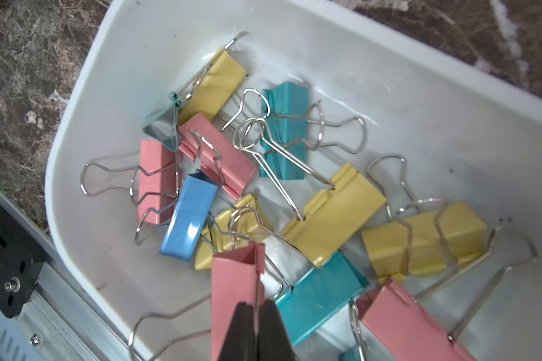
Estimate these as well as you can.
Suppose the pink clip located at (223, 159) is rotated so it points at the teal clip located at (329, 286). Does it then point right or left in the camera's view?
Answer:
right
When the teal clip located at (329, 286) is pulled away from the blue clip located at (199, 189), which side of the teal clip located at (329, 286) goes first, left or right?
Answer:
right
